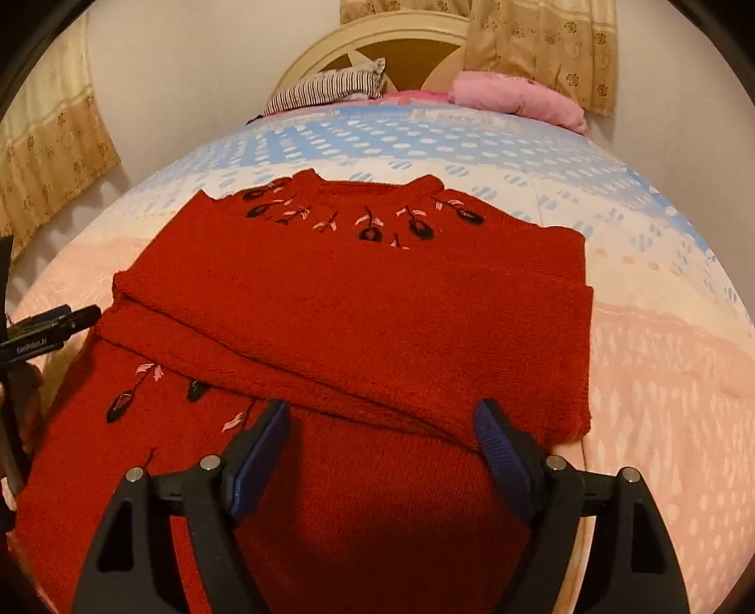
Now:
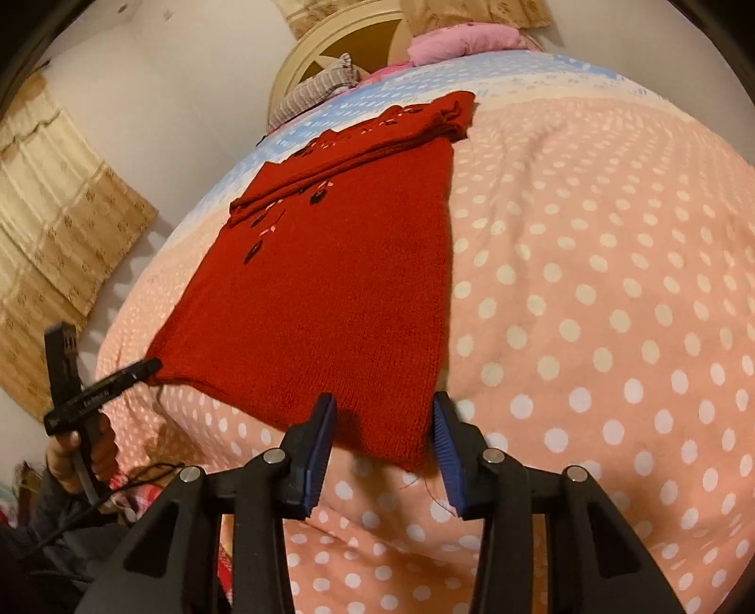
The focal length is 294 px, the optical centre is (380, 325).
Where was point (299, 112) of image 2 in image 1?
[303, 104]
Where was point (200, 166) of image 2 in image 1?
[183, 124]
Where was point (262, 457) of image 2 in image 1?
on the gripper
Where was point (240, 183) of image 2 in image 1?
[176, 193]
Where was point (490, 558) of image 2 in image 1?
on the gripper
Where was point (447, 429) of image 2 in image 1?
on the gripper
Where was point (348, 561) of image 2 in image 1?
out of view
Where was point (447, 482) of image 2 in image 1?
on the gripper
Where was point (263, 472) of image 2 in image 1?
on the gripper
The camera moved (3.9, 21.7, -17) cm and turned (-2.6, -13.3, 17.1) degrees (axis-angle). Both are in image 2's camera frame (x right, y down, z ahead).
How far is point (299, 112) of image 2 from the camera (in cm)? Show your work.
Same point in image 1: (303, 104)
Lens distortion: too large to triangulate
Estimated depth: about 131.7 cm
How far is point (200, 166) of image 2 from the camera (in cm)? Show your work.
Same point in image 1: (183, 124)
Lens distortion: too large to triangulate
Estimated depth: about 167.1 cm
